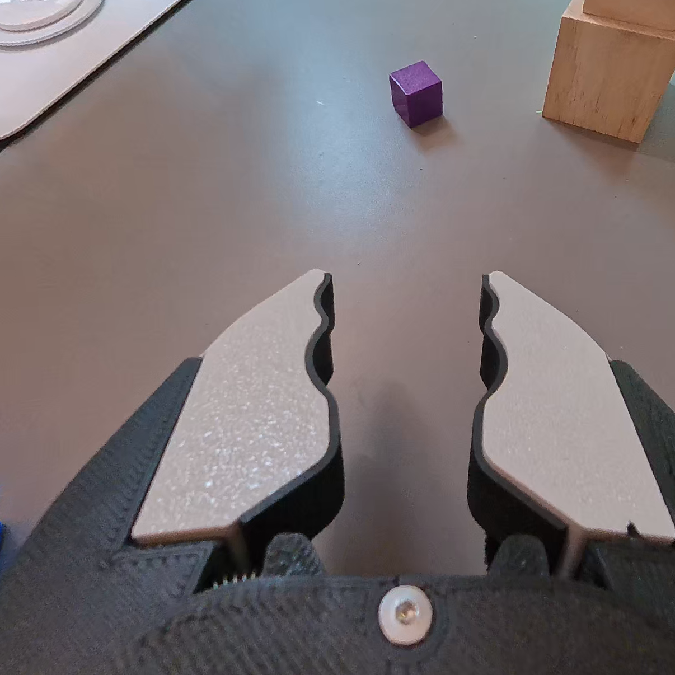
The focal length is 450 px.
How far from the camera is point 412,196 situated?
210 mm

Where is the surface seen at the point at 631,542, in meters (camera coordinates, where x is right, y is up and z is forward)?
(0.040, -0.028, 0.058)

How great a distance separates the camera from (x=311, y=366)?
0.310ft

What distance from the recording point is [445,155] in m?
0.216

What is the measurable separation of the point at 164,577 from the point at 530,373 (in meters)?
0.067

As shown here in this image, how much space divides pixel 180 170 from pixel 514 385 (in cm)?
22.4

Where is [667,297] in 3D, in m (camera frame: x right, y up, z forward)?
(0.133, 0.016, 0.162)

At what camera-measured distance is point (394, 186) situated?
21.4 cm

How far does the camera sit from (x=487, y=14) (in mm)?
254

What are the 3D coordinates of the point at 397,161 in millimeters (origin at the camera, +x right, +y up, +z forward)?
(32, 90, 221)

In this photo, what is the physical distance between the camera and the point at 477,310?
7.06 inches

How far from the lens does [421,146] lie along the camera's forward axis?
222mm

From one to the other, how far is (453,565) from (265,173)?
0.643 feet

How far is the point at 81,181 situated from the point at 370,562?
0.239 meters

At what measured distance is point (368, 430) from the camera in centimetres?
17.1

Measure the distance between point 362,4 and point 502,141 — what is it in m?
0.153

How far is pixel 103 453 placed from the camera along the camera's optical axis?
8.1 centimetres
